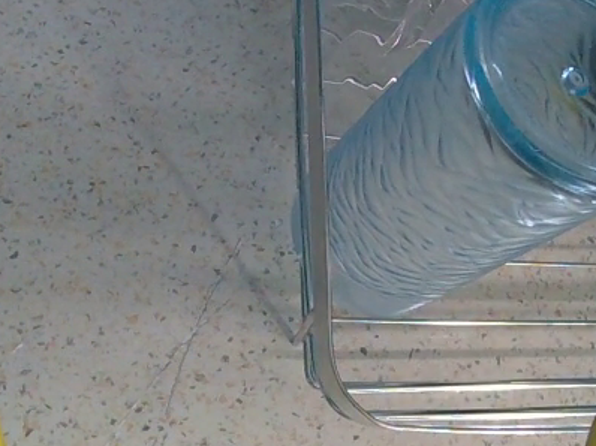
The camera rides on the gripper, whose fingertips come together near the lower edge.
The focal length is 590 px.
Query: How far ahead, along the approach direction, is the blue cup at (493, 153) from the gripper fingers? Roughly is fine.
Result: approx. 7 centimetres
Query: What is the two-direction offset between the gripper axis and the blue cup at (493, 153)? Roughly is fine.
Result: right: 5 centimetres and up: 2 centimetres
